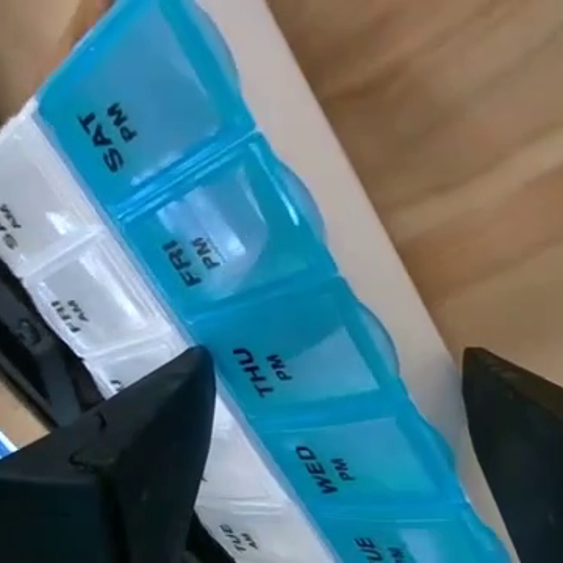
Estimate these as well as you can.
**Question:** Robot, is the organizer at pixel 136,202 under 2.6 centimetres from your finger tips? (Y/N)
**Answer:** N

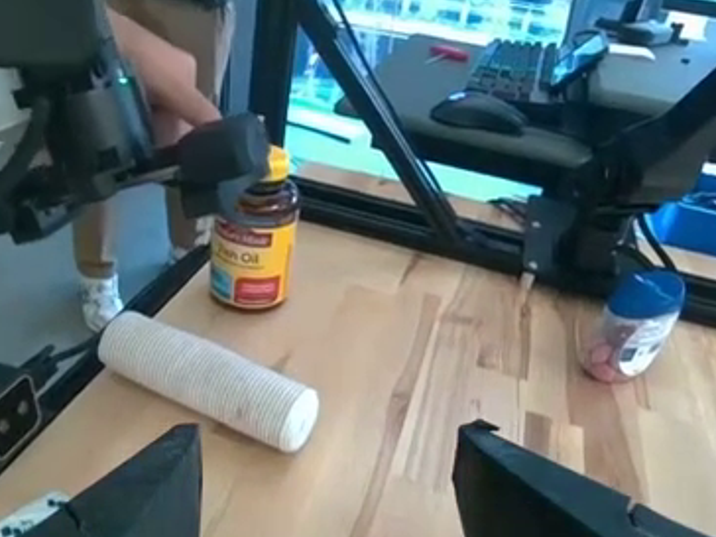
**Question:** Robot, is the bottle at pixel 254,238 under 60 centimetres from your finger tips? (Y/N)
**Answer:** Y

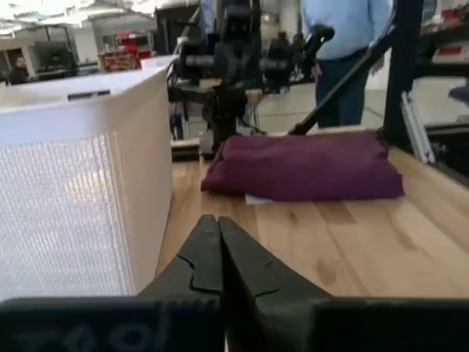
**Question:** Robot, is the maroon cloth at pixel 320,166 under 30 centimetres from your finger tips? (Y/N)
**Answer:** N

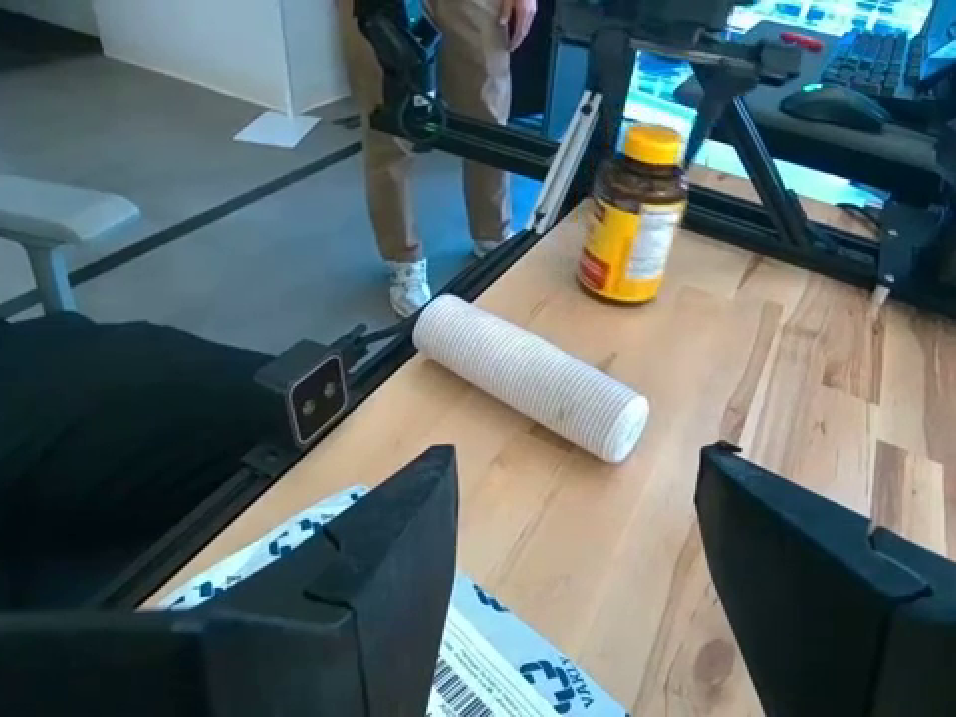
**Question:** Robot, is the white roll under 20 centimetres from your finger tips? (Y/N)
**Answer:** N

